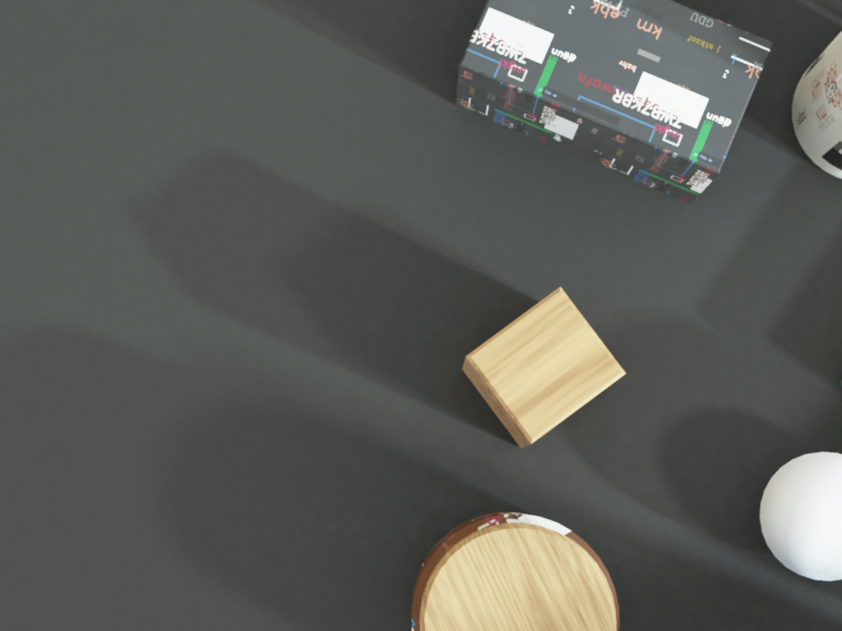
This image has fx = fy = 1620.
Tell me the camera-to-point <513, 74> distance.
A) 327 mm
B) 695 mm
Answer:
B
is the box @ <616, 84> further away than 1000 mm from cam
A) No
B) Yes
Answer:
A
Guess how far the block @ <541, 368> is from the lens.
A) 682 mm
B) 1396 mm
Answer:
A
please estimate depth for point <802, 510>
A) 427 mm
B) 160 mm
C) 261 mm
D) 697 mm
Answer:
D
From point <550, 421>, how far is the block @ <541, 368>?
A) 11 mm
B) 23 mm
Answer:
B
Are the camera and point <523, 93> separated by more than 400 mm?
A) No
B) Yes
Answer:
B
